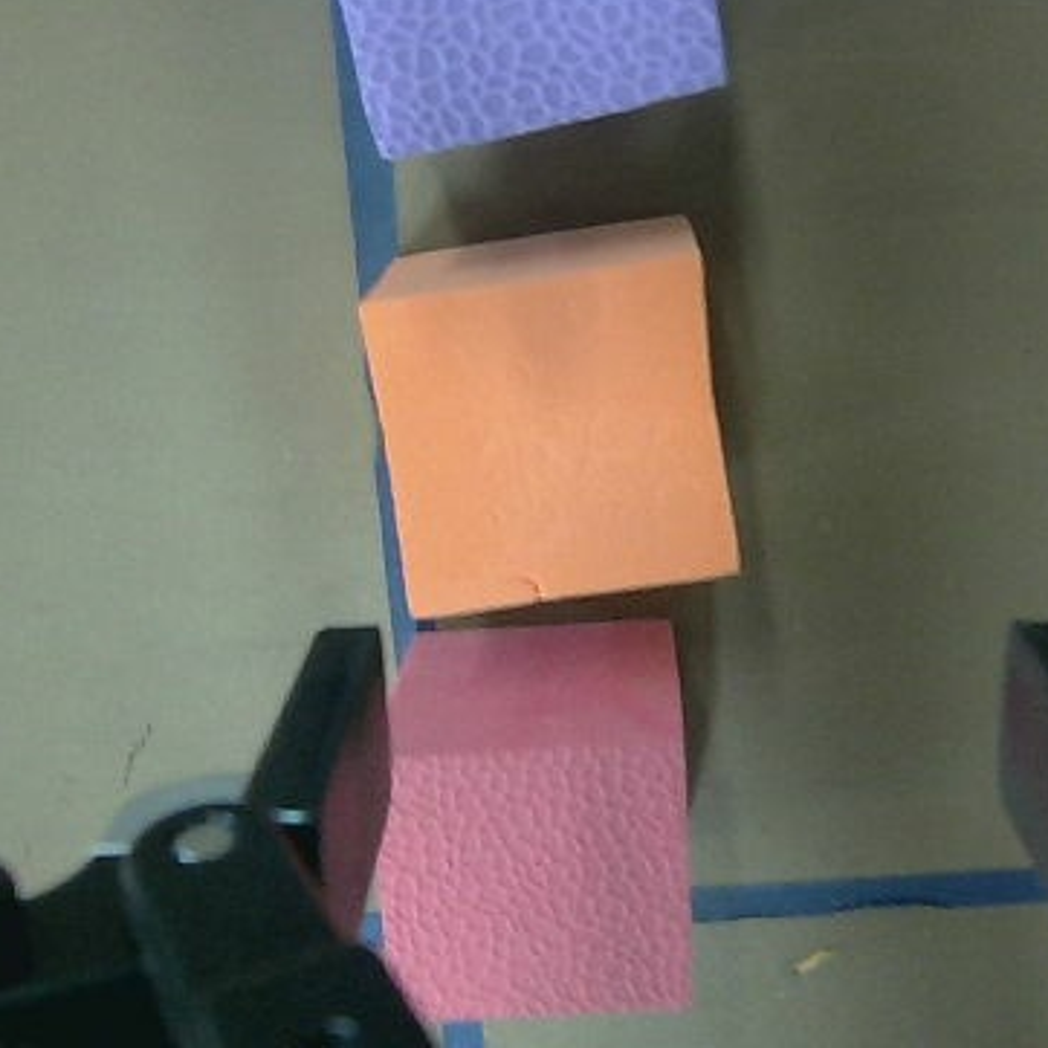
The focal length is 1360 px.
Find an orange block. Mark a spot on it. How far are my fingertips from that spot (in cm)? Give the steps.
Where the fingertips would meet: at (697, 677), depth ≈ 15.9 cm
Orange block: at (539, 366), depth ≈ 23.8 cm
Forward = object depth - fingertip depth = 23.8 - 15.9 = 7.9 cm
Right of the fingertips ≈ -2.2 cm
Down from the fingertips ≈ -3.5 cm
Straight-line distance = √(forward² + right² + down²) = √(7.9² + (-2.2)² + (-3.5)²) = 8.9 cm
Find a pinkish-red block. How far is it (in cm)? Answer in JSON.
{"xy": [534, 875], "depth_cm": 26.0}
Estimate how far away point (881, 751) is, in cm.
31.8
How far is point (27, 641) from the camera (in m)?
0.314
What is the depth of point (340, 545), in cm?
30.8
